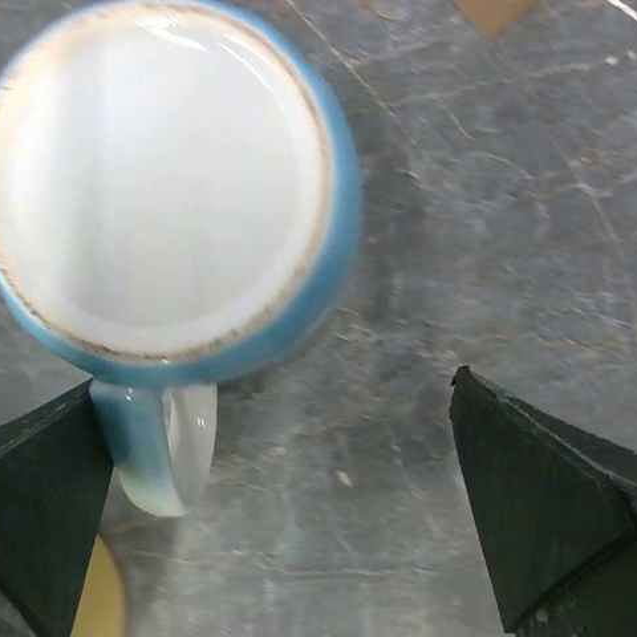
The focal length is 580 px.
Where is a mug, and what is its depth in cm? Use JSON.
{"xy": [163, 195], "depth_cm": 10.6}
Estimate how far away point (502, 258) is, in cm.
19.6
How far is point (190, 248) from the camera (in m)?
0.11
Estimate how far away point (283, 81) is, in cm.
10.4
